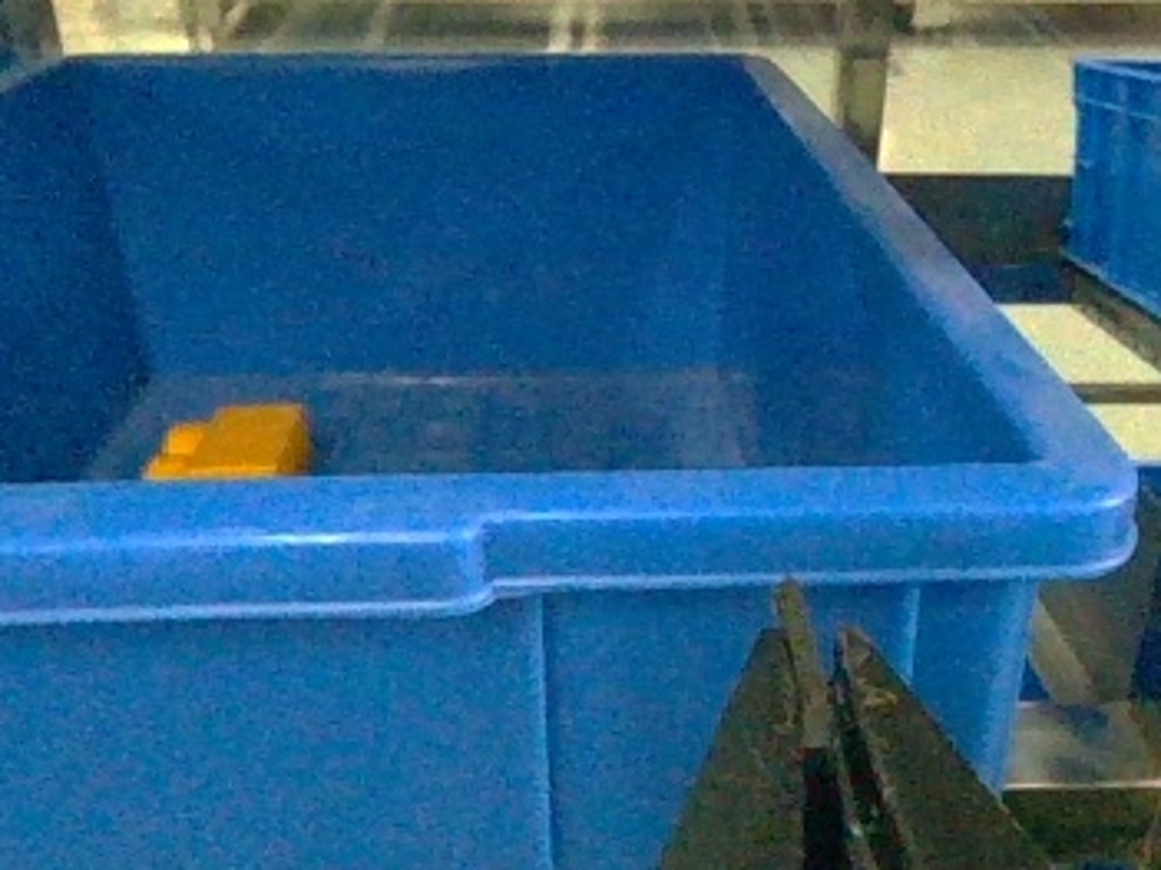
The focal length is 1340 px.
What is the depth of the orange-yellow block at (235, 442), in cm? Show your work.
True size ~ 6.1 cm
Endpoints: (161, 446), (310, 438)
Apparent size = sqrt((310 - 161)**2 + (446 - 438)**2) = 149 px
Depth = focal length * true size / apparent size = 1340 * 6.1 / 149 = 54.9 cm
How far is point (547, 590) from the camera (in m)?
0.221
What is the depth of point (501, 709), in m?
0.236
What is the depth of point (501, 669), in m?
0.232
